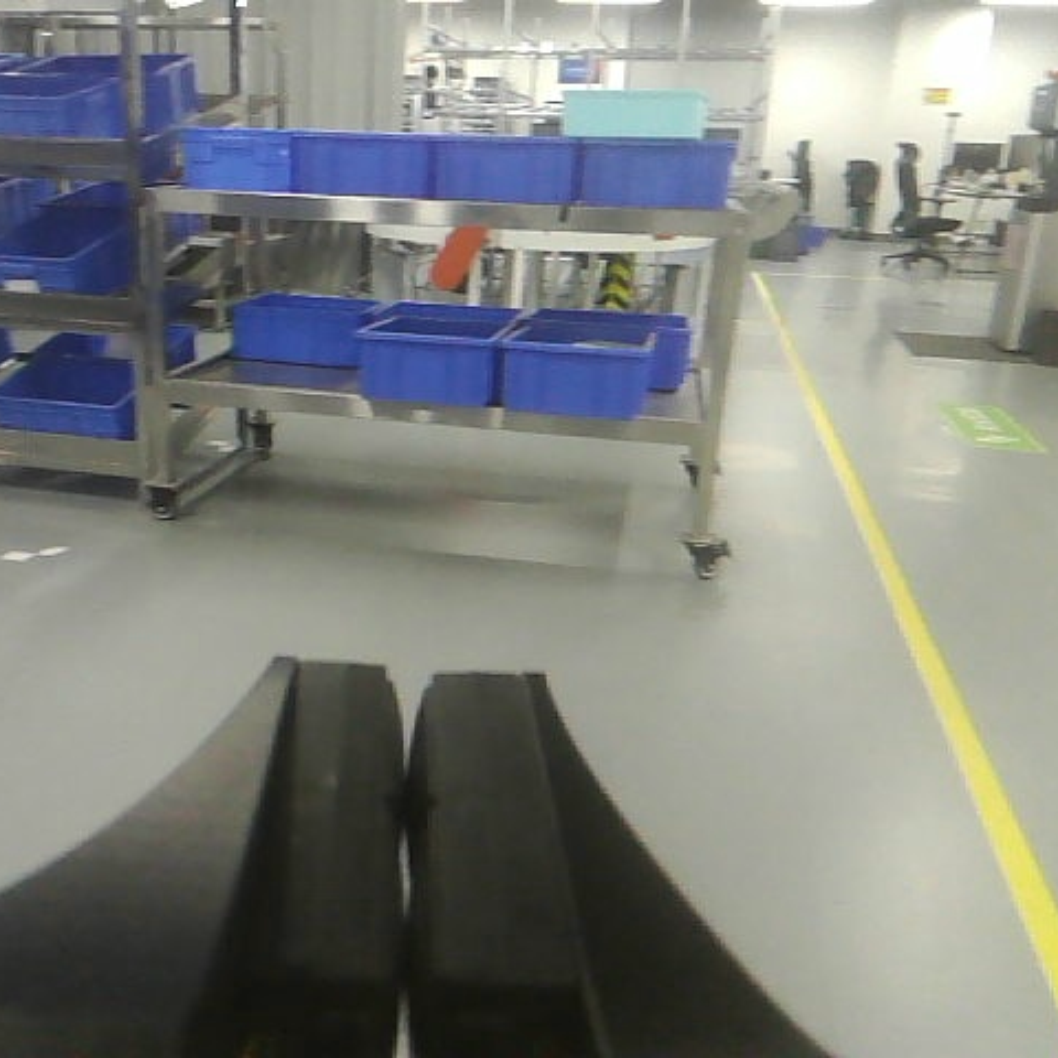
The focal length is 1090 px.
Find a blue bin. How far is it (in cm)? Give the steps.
Position in the image: (477, 166)
Endpoints: (504, 199), (506, 137)
Apparent size = √((506 − 504)² + (199 − 137)²) = 62 px
Actual size ≈ 14.2 cm
Distance = focal length × actual size / apparent size = 1090 × 14.2 / 62 = 249.6 cm
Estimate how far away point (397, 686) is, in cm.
222.8
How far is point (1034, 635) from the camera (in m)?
2.424
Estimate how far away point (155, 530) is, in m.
2.736
